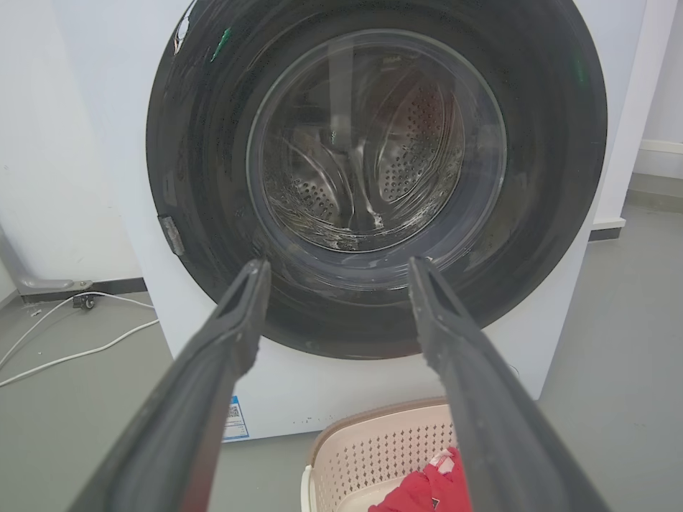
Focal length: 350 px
(1) From this vantage point, how far off is the spot at (71,449)?
Solution: 67.3 centimeters
(2) Say the depth of the spot at (16,331).
Solution: 101.0 centimeters
(3) If I'm looking through this camera, how far away is the spot at (58,340)?
Solution: 96.4 centimeters
(4) Tell me the distance from the viewpoint to the spot at (278,373).
Solution: 55.3 centimeters
(5) Determine the distance from the spot at (586,103) to the spot at (109,62).
Solution: 48.0 centimeters
(6) Report the point-to-point distance between the spot at (177,139) and the spot at (278,373).
Solution: 36.7 centimeters
(7) What depth would a depth sensor at the camera report for the spot at (109,62)?
Solution: 34.0 centimeters
